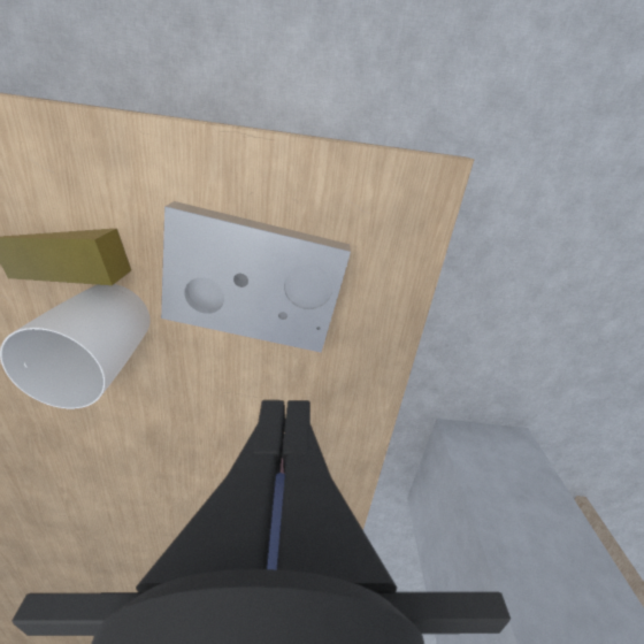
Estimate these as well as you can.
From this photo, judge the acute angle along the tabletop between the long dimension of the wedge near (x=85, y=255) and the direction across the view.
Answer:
4 deg
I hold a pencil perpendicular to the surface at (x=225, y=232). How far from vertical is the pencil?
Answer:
0 deg
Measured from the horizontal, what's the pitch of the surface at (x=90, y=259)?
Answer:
16 deg
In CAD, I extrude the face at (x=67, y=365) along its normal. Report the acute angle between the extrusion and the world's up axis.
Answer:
87 deg
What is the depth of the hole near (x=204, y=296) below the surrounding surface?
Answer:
12 millimeters
